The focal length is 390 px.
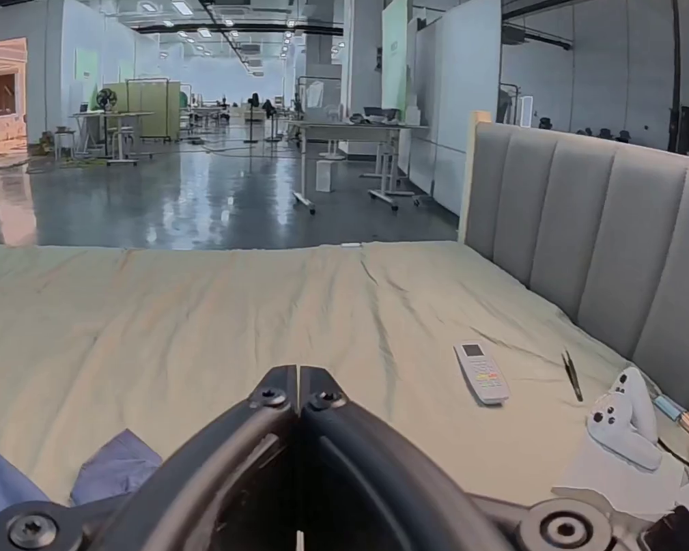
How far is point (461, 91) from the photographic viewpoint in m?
2.79

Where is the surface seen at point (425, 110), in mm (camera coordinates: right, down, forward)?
(844, -1626, 3608)

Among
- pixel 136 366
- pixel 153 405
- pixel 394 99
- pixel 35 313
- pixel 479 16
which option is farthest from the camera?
pixel 394 99

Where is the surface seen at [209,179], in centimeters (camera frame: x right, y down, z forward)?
(-151.5, -105.5, 408.9)

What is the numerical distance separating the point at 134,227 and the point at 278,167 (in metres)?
2.62

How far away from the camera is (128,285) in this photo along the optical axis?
0.74 metres

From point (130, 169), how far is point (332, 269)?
4593mm

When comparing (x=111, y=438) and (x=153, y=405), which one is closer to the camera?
(x=111, y=438)

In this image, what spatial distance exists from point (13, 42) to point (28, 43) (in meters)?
0.39

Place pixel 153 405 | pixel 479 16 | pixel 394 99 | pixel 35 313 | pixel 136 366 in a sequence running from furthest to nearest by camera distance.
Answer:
pixel 394 99, pixel 479 16, pixel 35 313, pixel 136 366, pixel 153 405

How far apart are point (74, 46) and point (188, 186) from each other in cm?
442.3

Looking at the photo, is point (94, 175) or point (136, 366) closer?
point (136, 366)

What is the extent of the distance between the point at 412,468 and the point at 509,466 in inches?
16.97

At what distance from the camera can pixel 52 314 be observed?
1.929 feet

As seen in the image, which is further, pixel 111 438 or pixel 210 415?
pixel 210 415

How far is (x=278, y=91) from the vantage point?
6416 mm

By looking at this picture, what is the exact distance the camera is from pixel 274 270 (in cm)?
88.1

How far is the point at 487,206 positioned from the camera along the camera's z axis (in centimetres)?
96.8

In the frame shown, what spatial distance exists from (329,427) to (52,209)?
3.83 m

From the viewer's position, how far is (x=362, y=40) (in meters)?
5.07

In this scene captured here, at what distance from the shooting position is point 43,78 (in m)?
4.68

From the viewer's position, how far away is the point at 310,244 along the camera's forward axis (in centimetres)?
246.9

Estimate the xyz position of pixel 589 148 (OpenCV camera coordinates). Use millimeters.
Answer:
(473, -216, 620)
